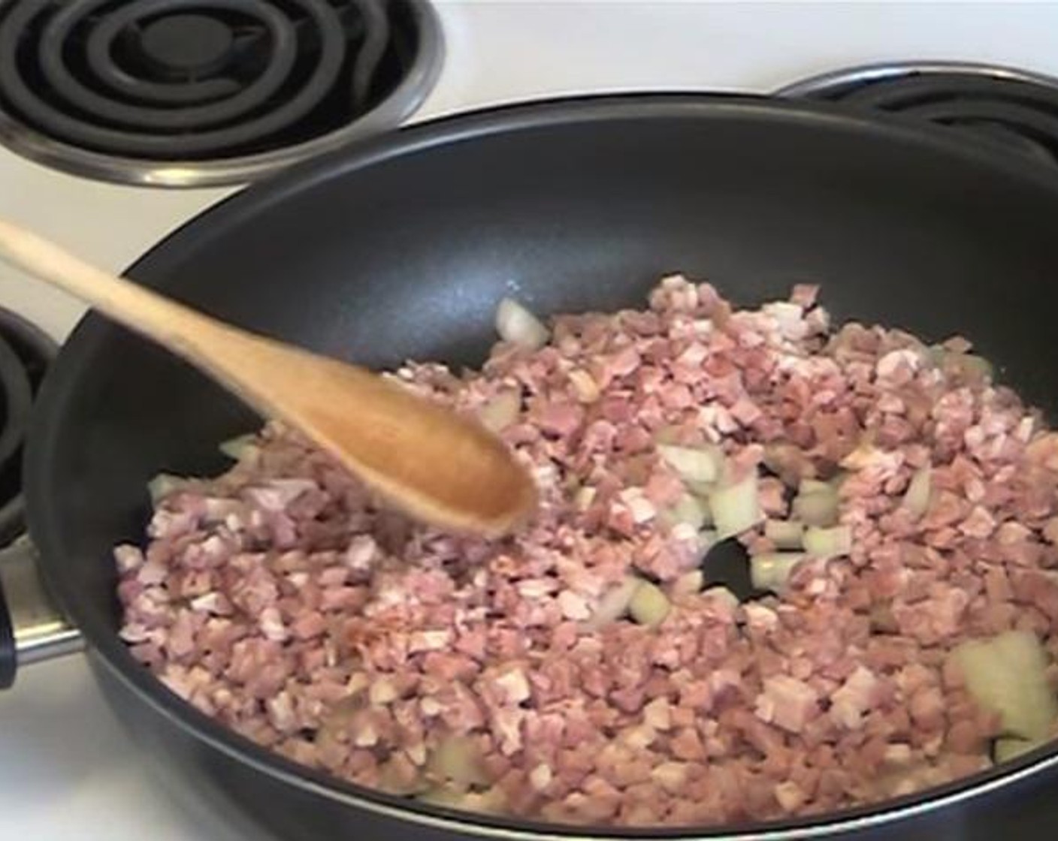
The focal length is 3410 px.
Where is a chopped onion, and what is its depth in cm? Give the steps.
Pixel: (693, 461)
Endpoints: (658, 452), (720, 468)
Size in pixels = √((720 − 658)² + (468 − 452)²) = 64 px
Actual size ≈ 1.7 cm
Depth = focal length × actual size / size in pixels = 3410 × 1.7 / 64 = 90.6 cm
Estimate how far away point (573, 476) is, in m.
0.912
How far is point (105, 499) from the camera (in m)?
0.871
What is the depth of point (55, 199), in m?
0.979
